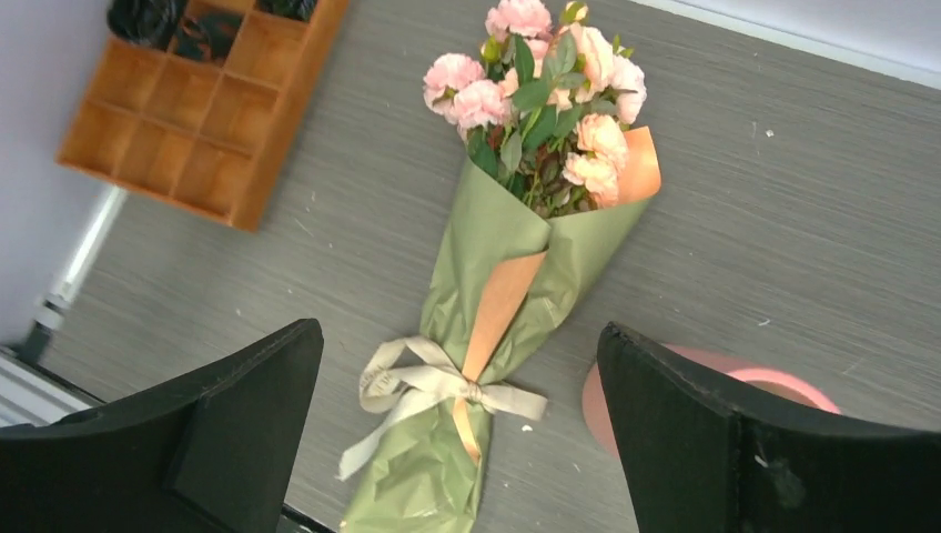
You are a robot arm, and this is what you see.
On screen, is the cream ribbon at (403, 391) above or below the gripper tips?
below
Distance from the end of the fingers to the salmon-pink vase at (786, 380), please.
0.194 meters
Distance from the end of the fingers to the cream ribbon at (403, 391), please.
0.366 meters
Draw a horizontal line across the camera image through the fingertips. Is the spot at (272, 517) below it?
yes
